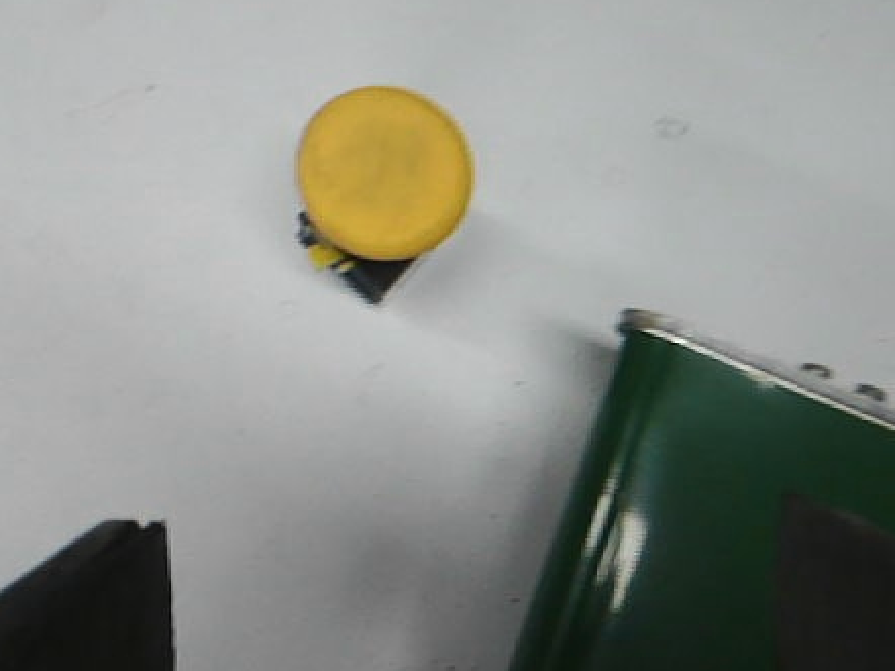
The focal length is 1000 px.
Prompt: Before the grasp: does the yellow button fit within a 4 inches grip aperture?
[a] Yes [b] No
Response: [a]

